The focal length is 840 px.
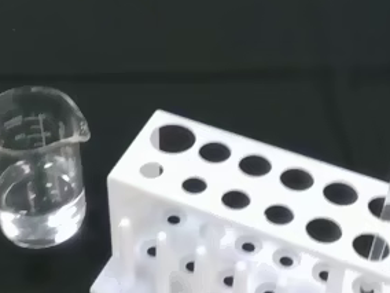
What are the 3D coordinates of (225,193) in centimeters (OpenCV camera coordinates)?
(1.9, 2.9, 52.9)

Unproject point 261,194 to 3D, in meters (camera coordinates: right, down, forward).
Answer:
(0.041, 0.030, 0.527)

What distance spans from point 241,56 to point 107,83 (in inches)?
4.98

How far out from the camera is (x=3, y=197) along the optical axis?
0.58m

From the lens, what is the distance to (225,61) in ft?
2.51

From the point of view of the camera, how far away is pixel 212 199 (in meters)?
0.52

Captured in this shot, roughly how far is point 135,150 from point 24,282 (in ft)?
0.41

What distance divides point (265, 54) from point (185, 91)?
0.297ft

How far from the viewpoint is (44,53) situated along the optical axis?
0.77m

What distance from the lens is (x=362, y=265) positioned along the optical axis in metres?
0.49

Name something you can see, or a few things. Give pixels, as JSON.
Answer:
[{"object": "white test tube rack", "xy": [290, 266]}]

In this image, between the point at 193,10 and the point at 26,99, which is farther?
the point at 193,10

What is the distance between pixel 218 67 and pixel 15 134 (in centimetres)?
22.6

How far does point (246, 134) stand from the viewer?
695mm

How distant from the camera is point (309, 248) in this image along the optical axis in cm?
49.9

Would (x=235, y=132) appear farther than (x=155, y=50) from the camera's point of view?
No

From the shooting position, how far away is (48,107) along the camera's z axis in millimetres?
592

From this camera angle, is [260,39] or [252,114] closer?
[252,114]
